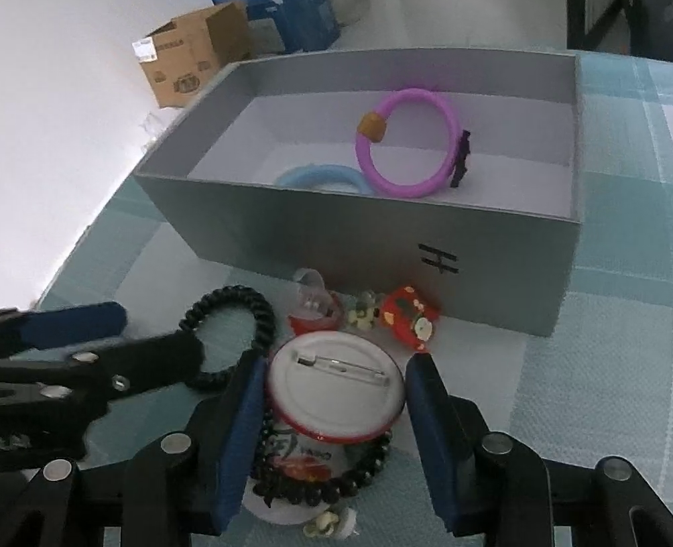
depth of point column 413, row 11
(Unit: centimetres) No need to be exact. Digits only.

127

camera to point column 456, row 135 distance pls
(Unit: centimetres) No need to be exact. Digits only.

18

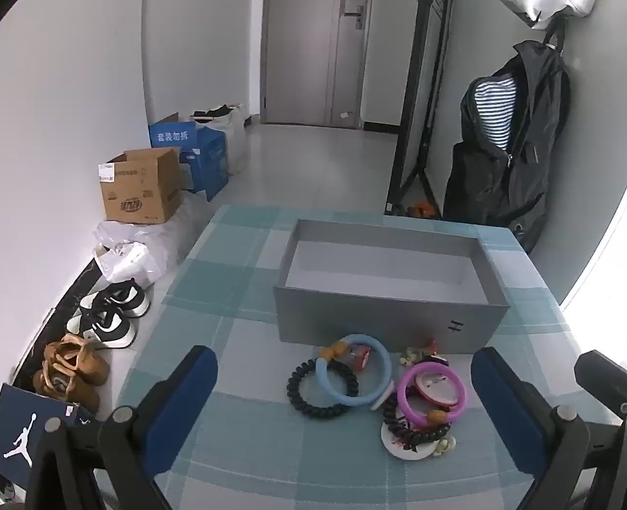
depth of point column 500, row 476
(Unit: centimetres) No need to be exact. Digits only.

13

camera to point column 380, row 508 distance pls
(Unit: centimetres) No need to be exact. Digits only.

13

